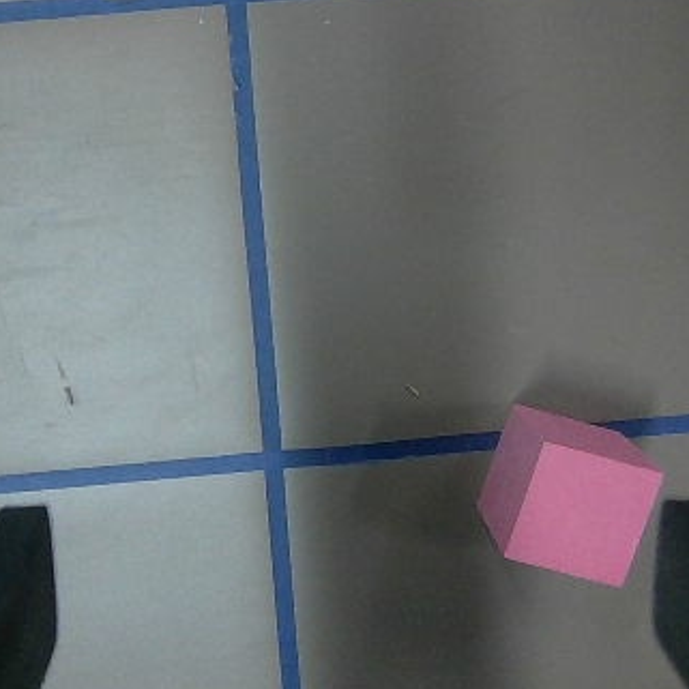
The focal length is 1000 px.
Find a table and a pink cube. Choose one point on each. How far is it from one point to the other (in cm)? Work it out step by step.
Table: pixel (7, 196), depth ~ 50.1 cm
Pink cube: pixel (572, 490), depth ~ 46.7 cm
Difference across the image ~ 30.8 cm
Depth difference = 50.1 - 46.7 = 3.4 cm
Total distance = sqrt(difference across the image**2 + depth difference**2) = sqrt(30.8**2 + 3.4**2) = 31.0 cm
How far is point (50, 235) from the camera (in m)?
0.504
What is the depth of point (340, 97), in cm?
49.3
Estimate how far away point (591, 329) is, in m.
0.510
